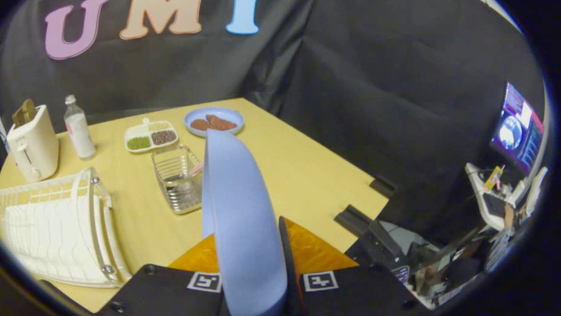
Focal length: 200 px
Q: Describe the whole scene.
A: A pale yellow table stands in front of a black backdrop with large coloured letters on it. On the table are a white rack, a bottle, a white appliance that looks like a toaster, a wire basket, a divided dish and a blue dish holding brown pieces. A gripper in the foreground holds a light blue object, and a lit screen is visible at the right.
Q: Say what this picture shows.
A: A gripper holds a light blue, plate-like object over a pale yellow table with a rack, a bottle and several dishes on it.
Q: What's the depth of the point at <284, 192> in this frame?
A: around 0.437m
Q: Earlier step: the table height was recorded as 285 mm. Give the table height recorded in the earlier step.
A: 285 mm
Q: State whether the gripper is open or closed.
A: Closed on an object
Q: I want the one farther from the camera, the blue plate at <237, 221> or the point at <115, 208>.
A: the point at <115, 208>
